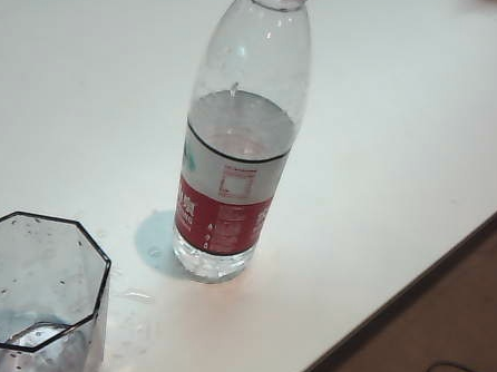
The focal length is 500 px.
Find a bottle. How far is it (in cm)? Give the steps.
Pixel: (246, 108)
Endpoints: (188, 115), (292, 141)
Size in pixels = √((292 − 188)² + (141 − 115)²) = 107 px
Physical size ≈ 6.0 cm
Depth = focal length × physical size ÷ size in pixels = 500 × 6.0 ÷ 107 = 28.0 cm
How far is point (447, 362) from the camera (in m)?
1.19
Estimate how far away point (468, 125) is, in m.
0.57
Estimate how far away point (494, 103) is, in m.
0.61
